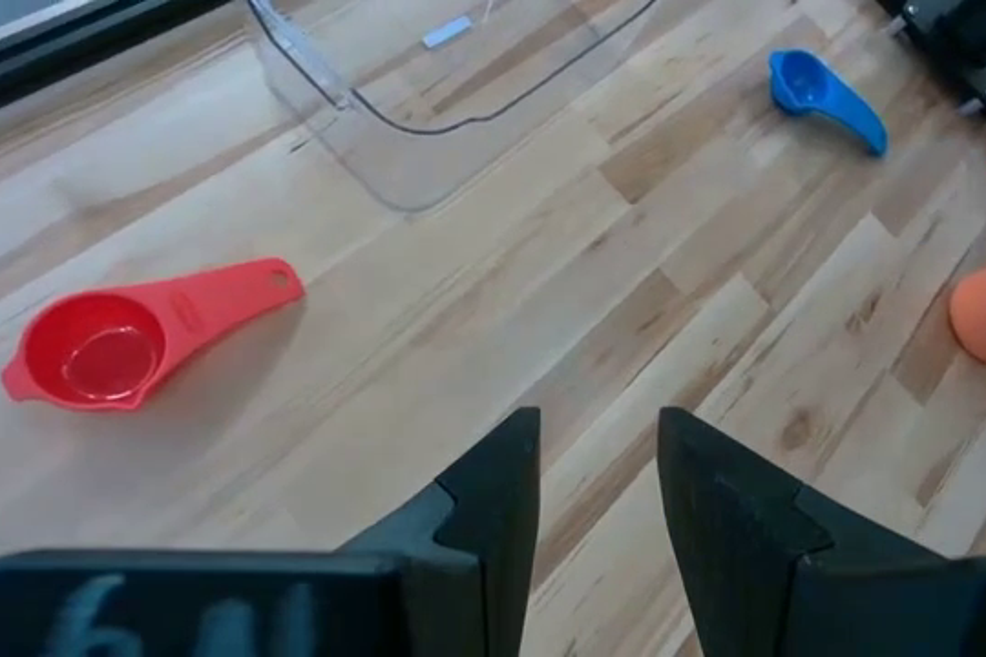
side offset from the jaws to the red cup at (128, 338): Left: 23.5 cm.
end effector approach distance the red cup at (128, 338): 19.2 cm.
